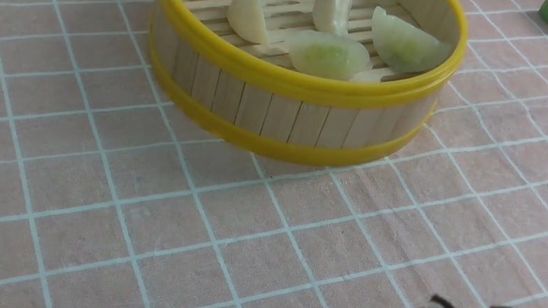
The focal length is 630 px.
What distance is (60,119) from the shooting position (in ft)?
1.337

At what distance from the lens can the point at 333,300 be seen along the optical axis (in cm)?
36.4

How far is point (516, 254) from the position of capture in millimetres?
436

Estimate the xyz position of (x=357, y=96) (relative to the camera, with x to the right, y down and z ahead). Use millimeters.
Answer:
(51, -35, 396)

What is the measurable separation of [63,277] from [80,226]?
0.118ft

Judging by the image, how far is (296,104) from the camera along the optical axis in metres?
0.389

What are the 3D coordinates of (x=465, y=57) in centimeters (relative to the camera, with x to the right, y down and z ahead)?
(17.3, -8.7, 59.9)

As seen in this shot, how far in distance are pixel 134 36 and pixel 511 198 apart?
306mm

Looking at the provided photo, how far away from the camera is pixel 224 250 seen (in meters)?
0.368

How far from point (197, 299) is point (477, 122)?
0.303 m

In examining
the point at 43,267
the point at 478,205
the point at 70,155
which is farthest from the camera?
the point at 478,205

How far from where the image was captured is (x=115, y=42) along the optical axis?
1.569 feet

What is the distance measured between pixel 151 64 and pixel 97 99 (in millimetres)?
50

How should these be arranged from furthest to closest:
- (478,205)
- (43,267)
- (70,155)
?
(478,205) > (70,155) > (43,267)

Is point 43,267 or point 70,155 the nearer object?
point 43,267

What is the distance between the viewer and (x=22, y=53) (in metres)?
0.442

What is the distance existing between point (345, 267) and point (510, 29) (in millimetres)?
393

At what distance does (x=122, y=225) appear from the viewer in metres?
0.361

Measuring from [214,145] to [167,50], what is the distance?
0.070 m

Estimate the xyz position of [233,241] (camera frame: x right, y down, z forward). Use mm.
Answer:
(-24, 52, 374)

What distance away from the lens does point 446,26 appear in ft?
1.611

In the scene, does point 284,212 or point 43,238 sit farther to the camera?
point 284,212
